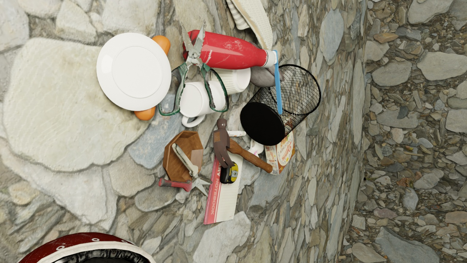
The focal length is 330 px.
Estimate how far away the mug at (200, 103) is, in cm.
75.0
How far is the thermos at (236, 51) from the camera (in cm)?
76.7
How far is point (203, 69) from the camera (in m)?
0.665
